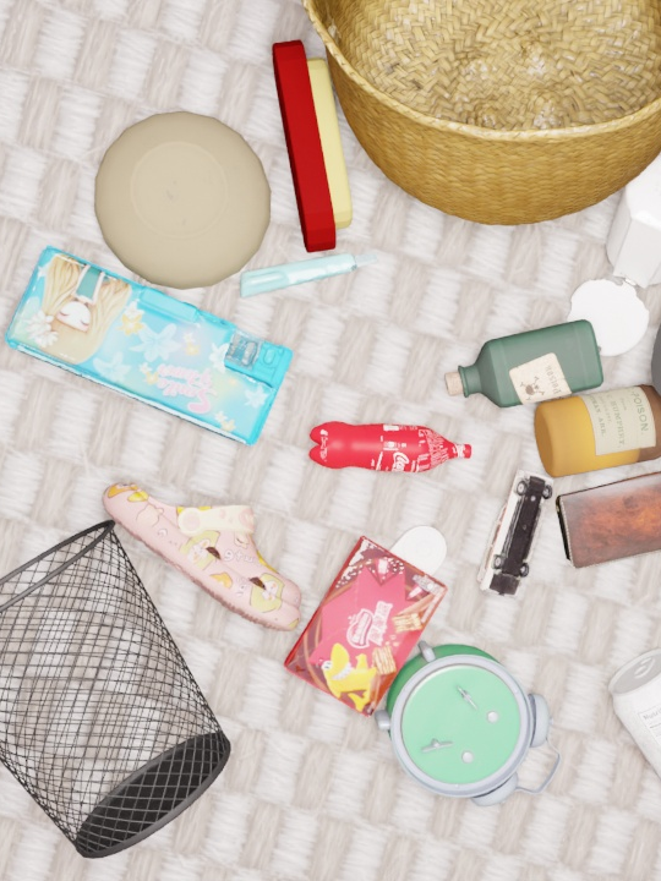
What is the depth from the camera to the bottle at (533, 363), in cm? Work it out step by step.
Opposite edges: (446, 386), (600, 351)
Actual span across the view ~ 13.7 cm
Span in the image = sqrt((600 - 446)**2 + (386 - 351)**2) = 158 px
Focal length ~ 1120 px
Distance = focal length * actual span / span in the image = 1120 * 13.7 / 158 = 97.1 cm
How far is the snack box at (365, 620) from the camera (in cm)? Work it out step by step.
Opposite edges: (427, 527), (326, 693)
Actual span across the view ~ 16.9 cm
Span in the image = sqrt((427 - 326)**2 + (693 - 527)**2) = 194 px
Distance = focal length * actual span / span in the image = 1120 * 16.9 / 194 = 97.6 cm
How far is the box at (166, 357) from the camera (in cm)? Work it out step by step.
Opposite edges: (23, 293), (275, 399)
Actual span across the view ~ 23.3 cm
Span in the image = sqrt((275 - 23)**2 + (399 - 293)**2) = 273 px
Distance = focal length * actual span / span in the image = 1120 * 23.3 / 273 = 95.6 cm
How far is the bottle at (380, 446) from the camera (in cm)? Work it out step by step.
Opposite edges: (313, 443), (472, 452)
Actual span across the view ~ 13.9 cm
Span in the image = sqrt((472 - 313)**2 + (452 - 443)**2) = 159 px
Distance = focal length * actual span / span in the image = 1120 * 13.9 / 159 = 97.9 cm
